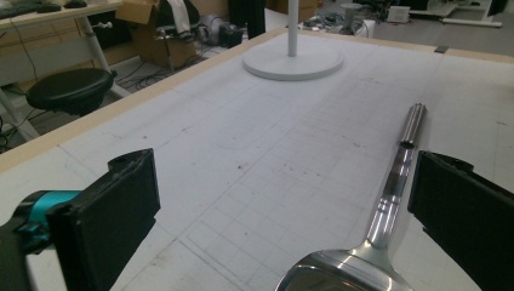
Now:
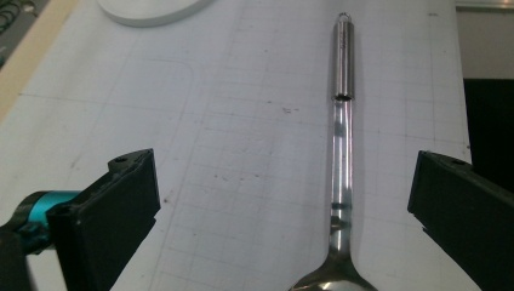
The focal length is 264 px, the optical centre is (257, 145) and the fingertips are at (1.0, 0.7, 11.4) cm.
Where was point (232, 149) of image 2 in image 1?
[304, 154]
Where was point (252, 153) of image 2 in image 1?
[319, 160]
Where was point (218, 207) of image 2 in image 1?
[279, 183]
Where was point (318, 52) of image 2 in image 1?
[393, 118]
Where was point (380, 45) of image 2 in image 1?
[448, 127]
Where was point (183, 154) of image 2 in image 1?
[265, 146]
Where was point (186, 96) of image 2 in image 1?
[281, 117]
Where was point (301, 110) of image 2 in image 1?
[368, 148]
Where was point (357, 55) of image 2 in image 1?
[426, 128]
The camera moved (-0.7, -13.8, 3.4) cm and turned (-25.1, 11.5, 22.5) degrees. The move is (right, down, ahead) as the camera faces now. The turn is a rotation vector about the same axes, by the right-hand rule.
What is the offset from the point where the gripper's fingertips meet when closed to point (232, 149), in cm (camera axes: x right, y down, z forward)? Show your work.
Match in image 1: (304, 154)
Lens distortion: small
Without the rotation = (304, 154) rotated by (25.1, -11.5, -22.5) degrees = (229, 26)
Parallax in y = 26 - 149 = -123 px
Pixels from centre = 26 - 145 = -119 px
Depth = (focal length * move down - pixels from centre * move ahead) / parallax = (264 * (-13.8) - (-119) * 3.4) / (-123) = (-3643.2 - (-404.6)) / (-123) = -3238.6 / (-123) = 26.3 cm
Right of the camera = (x - centre x) * depth / focal length = (232 - 257) * 26.3 / 264 = -2.5 cm
Down from the camera = (y - centre y) * depth / focal length = (149 - 145) * 26.3 / 264 = 0.4 cm
From the fingertips = (right, down, depth) - fingertips = (-2.5, 0.4, 26.3) - (1.0, 0.7, 11.4) = (-3.5, -0.3, 14.9) cm
Would the fingertips close on that exact spot? no
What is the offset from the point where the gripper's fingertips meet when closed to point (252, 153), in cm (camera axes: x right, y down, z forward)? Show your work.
Match in image 1: (319, 160)
Lens distortion: small
Without the rotation = (319, 160) rotated by (25.1, -11.5, -22.5) degrees = (246, 26)
Parallax in y = 26 - 153 = -127 px
Pixels from centre = 26 - 145 = -119 px
Depth = (focal length * move down - pixels from centre * move ahead) / parallax = (264 * (-13.8) - (-119) * 3.4) / (-127) = (-3643.2 - (-404.6)) / (-127) = -3238.6 / (-127) = 25.5 cm
Right of the camera = (x - centre x) * depth / focal length = (252 - 257) * 25.5 / 264 = -0.5 cm
Down from the camera = (y - centre y) * depth / focal length = (153 - 145) * 25.5 / 264 = 0.8 cm
From the fingertips = (right, down, depth) - fingertips = (-0.5, 0.8, 25.5) - (1.0, 0.7, 11.4) = (-1.5, 0.1, 14.1) cm
Would the fingertips close on that exact spot? no
